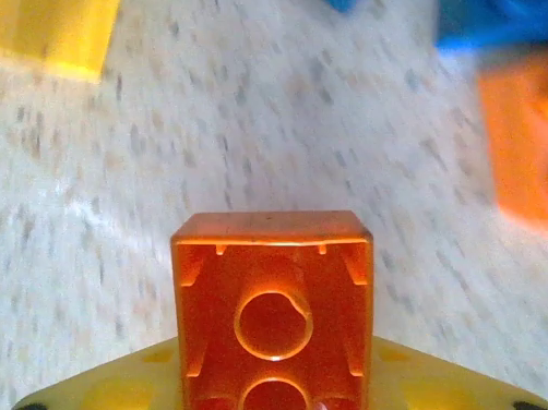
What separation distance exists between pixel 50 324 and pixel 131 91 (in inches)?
2.57

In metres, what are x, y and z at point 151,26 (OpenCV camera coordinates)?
(-0.028, -0.040, 0.095)

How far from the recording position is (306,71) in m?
0.095

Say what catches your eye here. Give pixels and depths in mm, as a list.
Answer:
- orange brick (271,338): 72 mm

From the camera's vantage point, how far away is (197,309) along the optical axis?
0.240ft

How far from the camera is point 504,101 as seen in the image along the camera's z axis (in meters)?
0.083

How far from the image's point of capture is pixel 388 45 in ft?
0.305

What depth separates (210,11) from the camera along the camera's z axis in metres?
0.094

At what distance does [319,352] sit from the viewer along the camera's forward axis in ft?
0.252

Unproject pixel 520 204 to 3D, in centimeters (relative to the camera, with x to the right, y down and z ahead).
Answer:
(4.9, 0.0, 8.5)

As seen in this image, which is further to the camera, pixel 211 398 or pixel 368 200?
pixel 368 200

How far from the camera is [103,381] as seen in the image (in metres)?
0.071

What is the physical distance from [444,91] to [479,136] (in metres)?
0.013

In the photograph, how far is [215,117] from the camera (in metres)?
0.099

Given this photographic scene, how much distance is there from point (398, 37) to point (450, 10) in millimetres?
13

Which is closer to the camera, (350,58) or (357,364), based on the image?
(357,364)

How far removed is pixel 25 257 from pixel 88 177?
2.8cm
